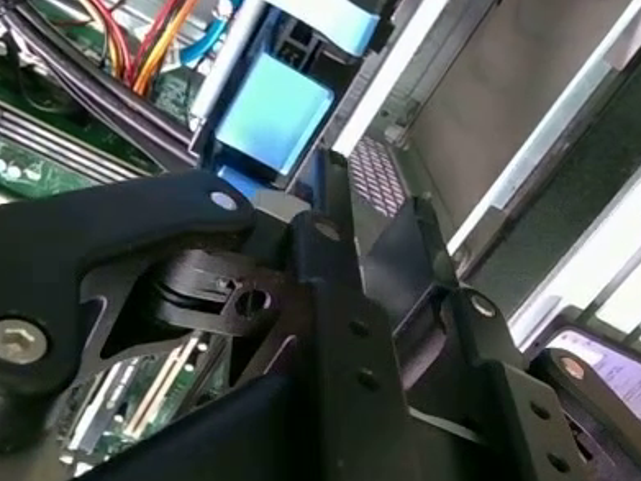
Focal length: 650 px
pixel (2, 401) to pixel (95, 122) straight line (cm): 25.4
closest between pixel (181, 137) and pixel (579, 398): pixel (579, 398)
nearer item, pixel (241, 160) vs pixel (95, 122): pixel (241, 160)
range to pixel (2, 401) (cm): 6.4
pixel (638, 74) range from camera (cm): 15.4
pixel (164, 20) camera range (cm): 24.2
